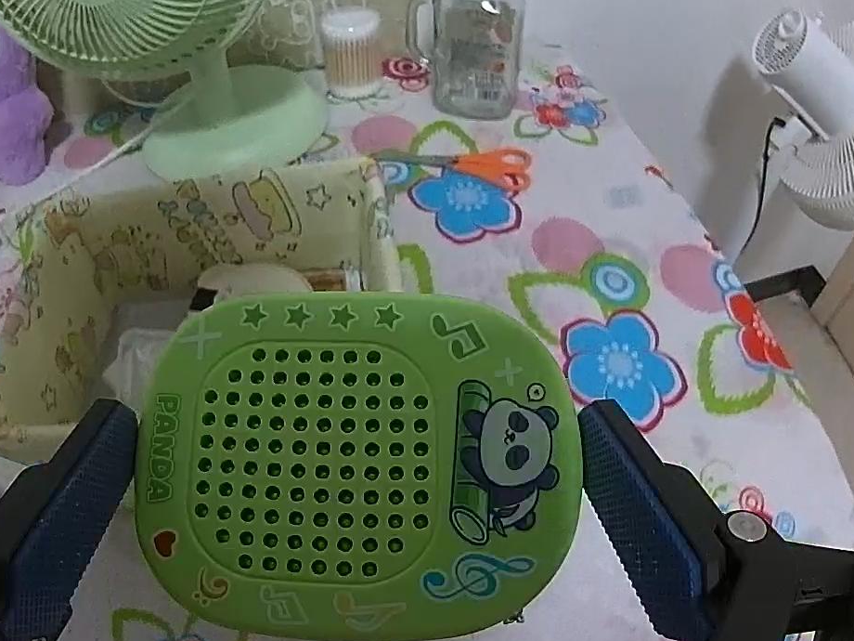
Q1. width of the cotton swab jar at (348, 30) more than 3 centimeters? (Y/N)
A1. Y

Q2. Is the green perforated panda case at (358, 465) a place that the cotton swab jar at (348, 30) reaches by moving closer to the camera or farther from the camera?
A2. closer

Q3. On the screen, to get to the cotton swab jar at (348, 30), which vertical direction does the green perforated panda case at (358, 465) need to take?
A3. up

